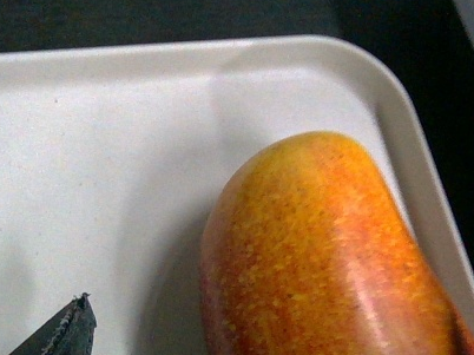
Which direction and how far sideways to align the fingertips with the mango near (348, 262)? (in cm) Right by 1.2 cm
